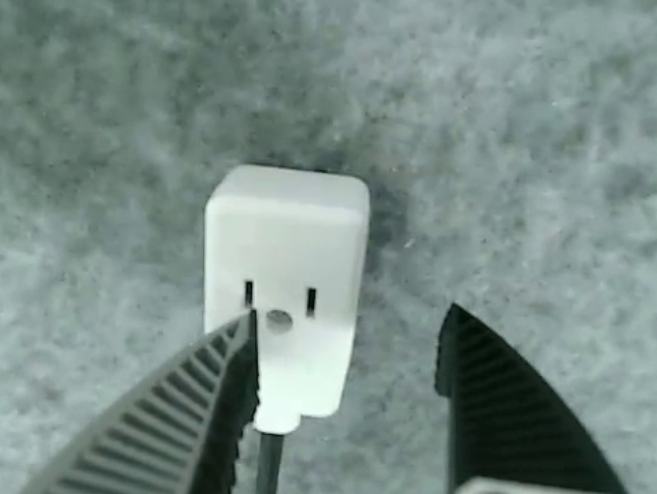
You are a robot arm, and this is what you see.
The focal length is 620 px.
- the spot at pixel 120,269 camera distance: 13.6 centimeters
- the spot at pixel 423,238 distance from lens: 13.6 centimeters
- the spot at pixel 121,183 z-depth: 12.7 centimeters
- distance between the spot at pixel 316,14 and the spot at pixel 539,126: 5.1 centimeters
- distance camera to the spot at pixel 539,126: 12.6 centimeters
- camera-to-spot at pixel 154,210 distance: 13.0 centimeters
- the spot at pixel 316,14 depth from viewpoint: 11.4 centimeters
